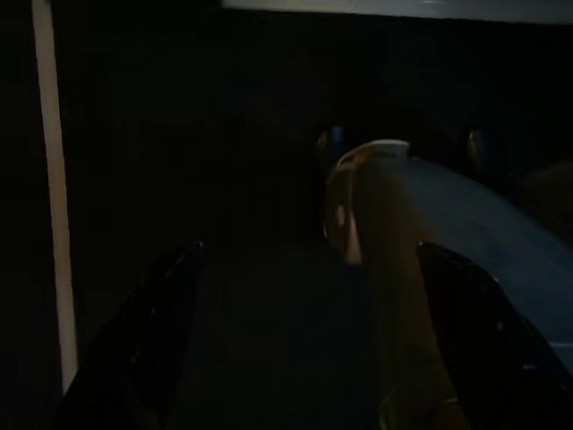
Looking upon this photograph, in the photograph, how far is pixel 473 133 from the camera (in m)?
0.640

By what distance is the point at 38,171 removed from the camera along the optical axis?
0.652m

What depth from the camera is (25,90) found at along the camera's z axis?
62.0cm

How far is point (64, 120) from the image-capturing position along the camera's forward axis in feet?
2.074

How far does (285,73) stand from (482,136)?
1.188 feet

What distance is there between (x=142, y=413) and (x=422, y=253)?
8.0cm

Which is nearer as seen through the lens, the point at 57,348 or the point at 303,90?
the point at 303,90

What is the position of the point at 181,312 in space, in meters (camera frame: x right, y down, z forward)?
(-0.026, 0.024, 0.089)

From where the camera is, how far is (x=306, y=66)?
618 millimetres

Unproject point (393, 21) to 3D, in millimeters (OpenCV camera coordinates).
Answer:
(175, -322, 607)

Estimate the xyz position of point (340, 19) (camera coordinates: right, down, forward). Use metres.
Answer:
(0.086, -0.324, 0.604)

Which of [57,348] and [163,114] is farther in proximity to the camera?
[57,348]

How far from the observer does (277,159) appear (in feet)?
2.134

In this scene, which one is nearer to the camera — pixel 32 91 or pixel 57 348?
pixel 32 91

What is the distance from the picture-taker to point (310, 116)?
2.085 ft

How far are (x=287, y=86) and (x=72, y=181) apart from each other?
422mm

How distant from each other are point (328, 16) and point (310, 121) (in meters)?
0.172

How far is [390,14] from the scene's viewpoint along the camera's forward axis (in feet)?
1.981

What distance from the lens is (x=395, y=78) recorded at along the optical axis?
0.625 meters

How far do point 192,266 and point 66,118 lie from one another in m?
0.668

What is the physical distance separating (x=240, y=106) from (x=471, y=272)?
594 millimetres
